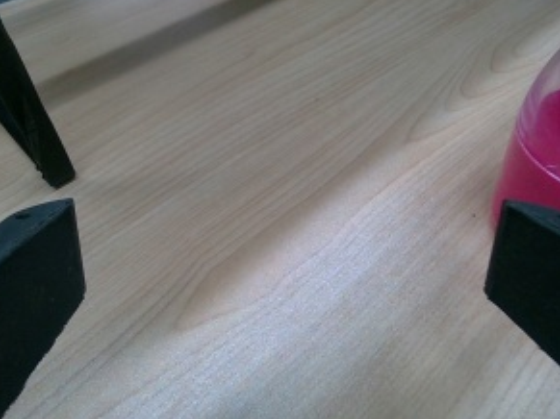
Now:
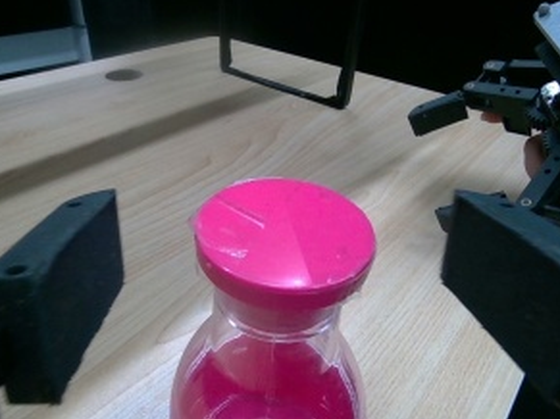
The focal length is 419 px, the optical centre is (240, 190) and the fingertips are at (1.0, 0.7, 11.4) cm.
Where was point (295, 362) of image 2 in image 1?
out of view
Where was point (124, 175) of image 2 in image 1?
[294, 13]
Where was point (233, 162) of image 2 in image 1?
out of view
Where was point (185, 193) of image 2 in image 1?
[372, 19]
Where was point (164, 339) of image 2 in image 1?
[416, 137]
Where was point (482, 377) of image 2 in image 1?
out of view
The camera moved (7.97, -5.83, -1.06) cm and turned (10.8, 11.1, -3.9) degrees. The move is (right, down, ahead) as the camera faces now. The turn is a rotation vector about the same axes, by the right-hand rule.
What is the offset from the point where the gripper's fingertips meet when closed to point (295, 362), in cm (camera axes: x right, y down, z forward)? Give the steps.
In image 1: out of view, so can't triangulate
Estimated depth ≈ 10.1 cm
Right of the camera = (x - centre x) × depth / focal length = (295 - 240) × 10.1 / 419 = 1.3 cm
Down from the camera = (y - centre y) × depth / focal length = (362 - 190) × 10.1 / 419 = 4.1 cm
Offset = (right, down, depth) - fingertips = (1.3, 4.1, 10.1) - (1.0, 0.7, 11.4) = (0.3, 3.4, -1.3) cm
Between the fingers? no
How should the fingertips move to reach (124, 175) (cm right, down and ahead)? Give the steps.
In image 1: (294, 13)
Lens distortion: small
Corrected for the turn = (294, 13) rotated by (-10.8, -11.1, 3.9) degrees = (220, 102)
Disparity in x = 220 - 124 = 96 px
Pixels from centre = 220 - 240 = -20 px
Depth = (focal length × move right - pixels from centre × move ahead) / disparity = (419 × 7.97 - (-20) × (-1.06)) / 96 = (3339.43 - 21.2) / 96 = 3318.23 / 96 = 34.6 cm
Right of the camera = (x - centre x) × depth / focal length = (124 - 240) × 34.6 / 419 = -9.6 cm
Down from the camera = (y - centre y) × depth / focal length = (175 - 190) × 34.6 / 419 = -1.2 cm
Offset = (right, down, depth) - fingertips = (-9.6, -1.2, 34.6) - (1.0, 0.7, 11.4) = (-10.6, -1.9, 23.2) cm
Between the fingers? no
